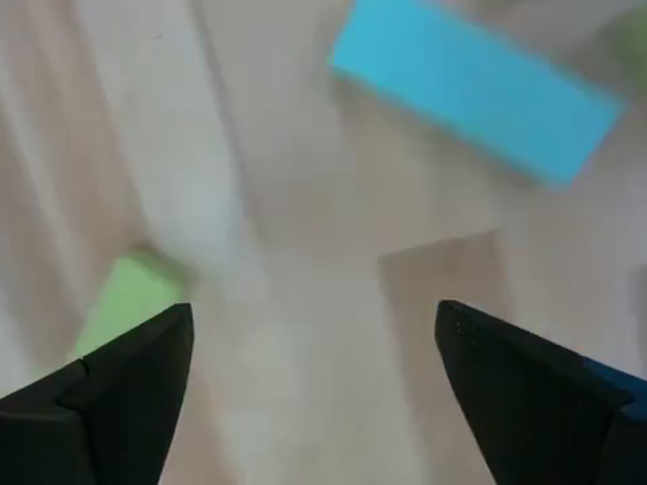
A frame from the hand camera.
- Advance the TCP 1 inch along its approach direction: would it remain short of the long cyan bar seen at [472, 88]?
[1] Yes
[2] No
- 1
- How far ahead of the fingertips is the light green block seen at [120, 303], measured along the gripper's pointing direction?
[1] 2.6 inches
[2] 5.5 inches
- 1
- How far do I shift left or right to line up with the light green block seen at [120, 303]?
[1] 2.9 inches to the right
[2] 2.9 inches to the left
- 2
